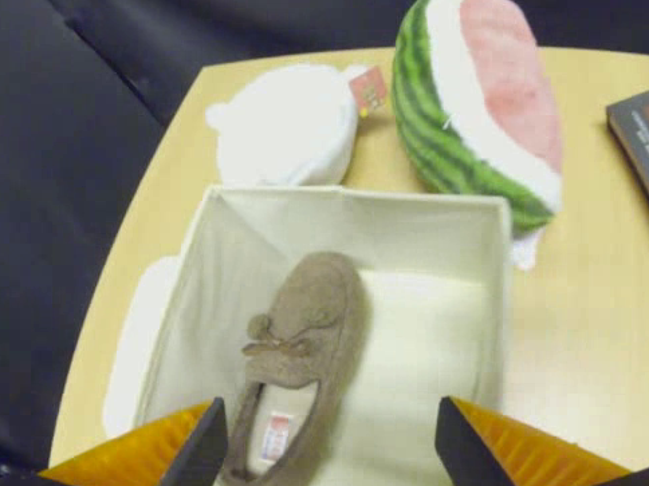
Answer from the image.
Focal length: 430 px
Now find how far the surface at 444,161 is from the table at 626,332.
[1] 391mm [2] 226mm
[2] 226mm
Which one's nearer, the surface at 577,225 or the table at 626,332?
[1] the table at 626,332 [2] the surface at 577,225
[1] the table at 626,332
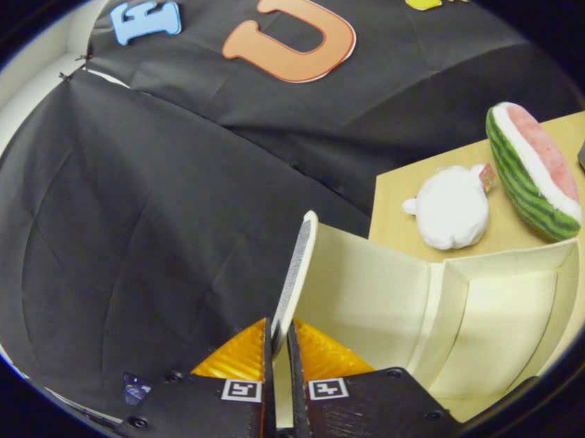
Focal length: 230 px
Now find how far the white plush toy at 450,208 is from the surface at 218,255.
[1] 695mm [2] 1079mm
[1] 695mm
Which one's nearer, the surface at 473,236 or the surface at 218,255?
[1] the surface at 473,236 [2] the surface at 218,255
[1] the surface at 473,236
